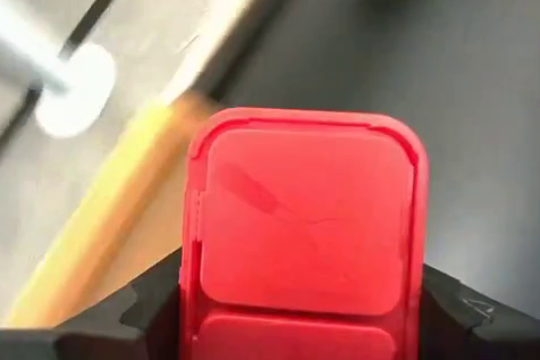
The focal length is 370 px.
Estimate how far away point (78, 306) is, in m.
0.28
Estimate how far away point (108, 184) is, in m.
0.24
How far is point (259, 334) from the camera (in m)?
0.07
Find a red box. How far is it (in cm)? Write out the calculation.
Position in the image: (306, 195)
Endpoints: (184, 246), (422, 258)
Apparent size = √((422 - 184)² + (258 - 246)²) = 238 px
True size ≈ 4.6 cm
Depth = focal length × true size / apparent size = 370 × 4.6 / 238 = 7.2 cm
